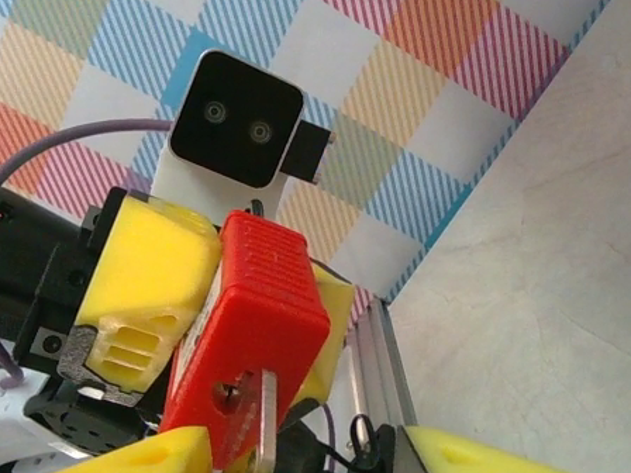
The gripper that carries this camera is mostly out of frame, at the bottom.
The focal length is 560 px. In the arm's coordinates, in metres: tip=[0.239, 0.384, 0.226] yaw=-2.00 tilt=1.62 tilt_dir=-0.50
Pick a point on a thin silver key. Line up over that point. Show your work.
Thin silver key: pixel (251, 462)
Spot straight below the gripper: (303, 453)
Gap right in the picture ≈ -0.004 m
Gap up in the picture ≈ -0.003 m
Picture right, in the arm's axes = (cos(yaw), sin(yaw)) = (cos(-2.00), sin(-2.00)) = (-0.416, -0.909)
Picture up, in the arm's axes = (-sin(yaw), cos(yaw)) = (0.909, -0.416)
Move = gap right · picture right + gap up · picture up = -0.004 · (-0.416, -0.909) + (-0.003) · (0.909, -0.416) = (-0.001, 0.005) m
Goal = tip + move = (0.239, 0.384) + (-0.001, 0.005) = (0.238, 0.389) m
Length of the move = √((-0.001)² + 0.005²) = 0.005 m
Already lined up (within 0.02 m)? 0.005 < 0.02, so yes
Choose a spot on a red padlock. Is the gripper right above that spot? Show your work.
Red padlock: pixel (259, 301)
Spot straight below the gripper: (303, 453)
Gap right in the picture ≈ 0.016 m (measured in the arm's xy plane; from this camera angle, the point appears left of the landing spot)
Gap up in the picture ≈ 0.011 m
Picture right, in the arm's axes = (cos(yaw), sin(yaw)) = (cos(-2.00), sin(-2.00)) = (-0.416, -0.909)
Picture up, in the arm's axes = (-sin(yaw), cos(yaw)) = (0.909, -0.416)
Move = gap right · picture right + gap up · picture up = 0.016 · (-0.416, -0.909) + 0.011 · (0.909, -0.416) = (0.003, -0.019) m
Goal = tip + move = (0.239, 0.384) + (0.003, -0.019) = (0.242, 0.365) m
Length of the move = √(0.003² + (-0.019)²) = 0.019 m
Lined up (within 0.02 m)? 0.019 < 0.02, so yes
